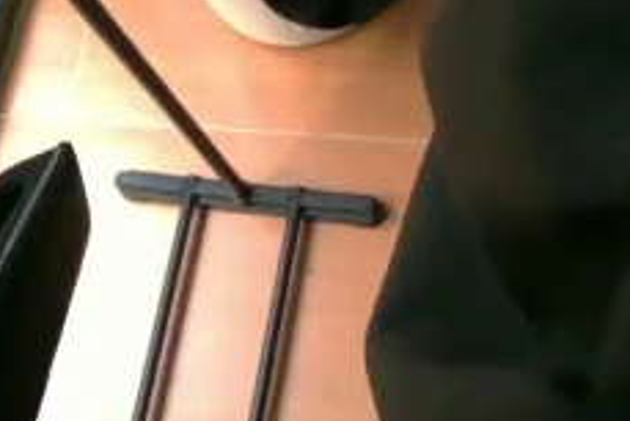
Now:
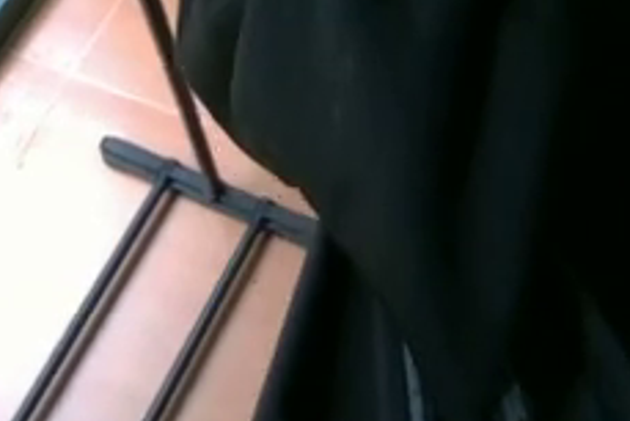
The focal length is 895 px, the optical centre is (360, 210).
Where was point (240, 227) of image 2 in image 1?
[280, 222]
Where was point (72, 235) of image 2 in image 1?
[118, 279]
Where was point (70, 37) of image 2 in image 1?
[53, 78]
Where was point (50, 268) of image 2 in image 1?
[107, 318]
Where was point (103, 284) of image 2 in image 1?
[163, 319]
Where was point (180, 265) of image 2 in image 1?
[232, 277]
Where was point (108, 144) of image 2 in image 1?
[123, 178]
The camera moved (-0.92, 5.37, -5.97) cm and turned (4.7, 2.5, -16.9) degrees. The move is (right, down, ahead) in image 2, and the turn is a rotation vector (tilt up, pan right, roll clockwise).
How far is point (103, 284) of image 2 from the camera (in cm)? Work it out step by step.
Match in image 1: (163, 319)
Lens distortion: small
Corrected for the turn = (163, 319) rotated by (-4.7, -2.5, 16.9) degrees = (85, 325)
Disparity in y = 325 - 284 = 41 px
Pixels from centre = 325 - 210 = 115 px
Depth = (focal length × move down - pixels from centre × move ahead) / disparity = (895 × 5.37 - 115 × (-5.97)) / 41 = (4806.15 - (-686.55)) / 41 = 5492.7 / 41 = 134.0 cm
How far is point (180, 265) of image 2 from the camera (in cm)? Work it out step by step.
Match in image 1: (232, 277)
Lens distortion: small
Corrected for the turn = (232, 277) rotated by (-4.7, -2.5, 16.9) degrees = (166, 304)
Disparity in y = 304 - 265 = 39 px
Pixels from centre = 304 - 210 = 94 px
Depth = (focal length × move down - pixels from centre × move ahead) / disparity = (895 × 5.37 - 94 × (-5.97)) / 39 = (4806.15 - (-561.18)) / 39 = 5367.33 / 39 = 137.6 cm
